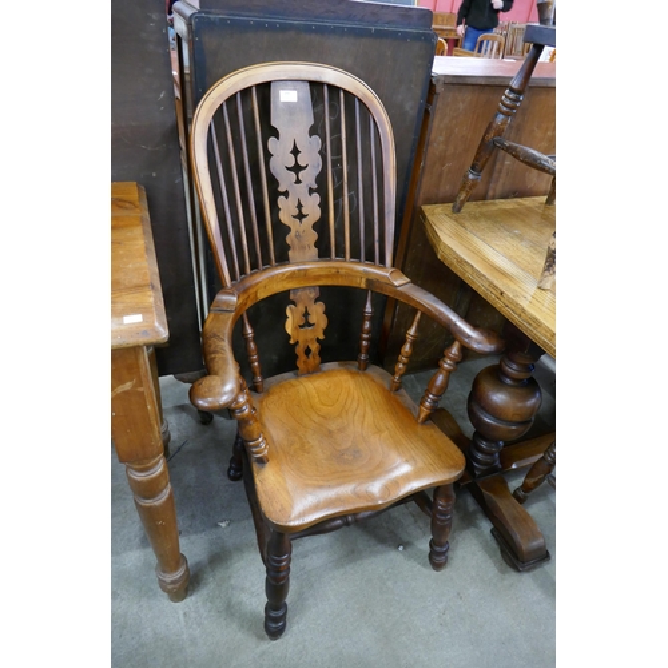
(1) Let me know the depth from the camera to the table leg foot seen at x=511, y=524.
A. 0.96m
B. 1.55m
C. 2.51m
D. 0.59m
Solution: B
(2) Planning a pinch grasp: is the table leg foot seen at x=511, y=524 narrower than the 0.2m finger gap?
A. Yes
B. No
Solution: A
